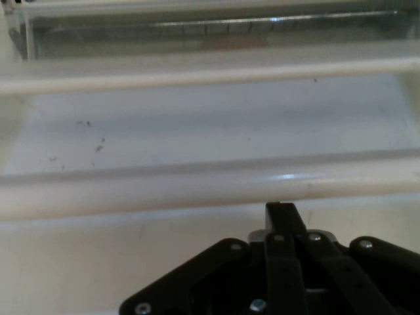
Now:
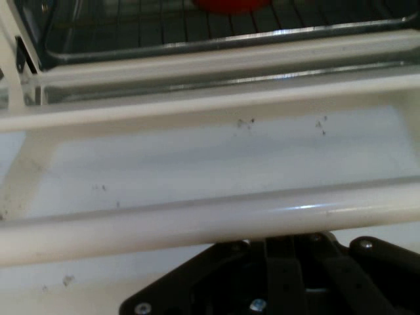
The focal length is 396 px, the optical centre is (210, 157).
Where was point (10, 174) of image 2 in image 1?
out of view
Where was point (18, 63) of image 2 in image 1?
out of view
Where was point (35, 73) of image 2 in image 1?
[19, 2]
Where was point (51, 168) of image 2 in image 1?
[34, 101]
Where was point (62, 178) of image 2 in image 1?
[46, 112]
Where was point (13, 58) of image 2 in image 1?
out of view
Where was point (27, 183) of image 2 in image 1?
[9, 115]
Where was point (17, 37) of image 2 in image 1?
out of view
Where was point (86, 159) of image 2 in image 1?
[71, 94]
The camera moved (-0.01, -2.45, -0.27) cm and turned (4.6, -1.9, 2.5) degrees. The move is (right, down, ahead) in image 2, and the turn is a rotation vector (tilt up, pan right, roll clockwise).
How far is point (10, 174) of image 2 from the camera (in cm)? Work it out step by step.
Match in image 1: out of view, so can't triangulate
Estimated depth ~ 36.3 cm
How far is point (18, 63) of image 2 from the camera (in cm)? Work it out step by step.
Match in image 1: out of view, so can't triangulate
Estimated depth ~ 35.7 cm
